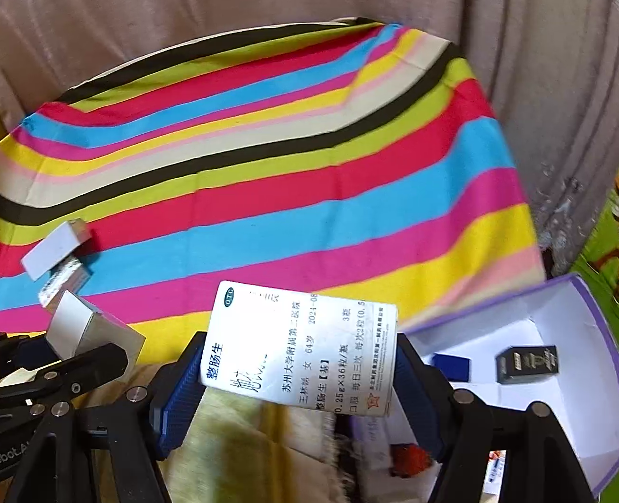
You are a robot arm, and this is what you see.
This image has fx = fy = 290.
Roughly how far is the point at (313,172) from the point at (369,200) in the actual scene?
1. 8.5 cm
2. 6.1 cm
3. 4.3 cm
1. 8.5 cm
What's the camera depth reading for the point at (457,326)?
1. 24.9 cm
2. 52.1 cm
1. 24.9 cm
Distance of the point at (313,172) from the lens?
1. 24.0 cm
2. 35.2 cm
2. 35.2 cm
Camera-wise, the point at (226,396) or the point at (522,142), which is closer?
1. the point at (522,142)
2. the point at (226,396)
2. the point at (226,396)
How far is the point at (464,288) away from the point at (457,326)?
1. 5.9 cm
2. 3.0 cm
1. 5.9 cm
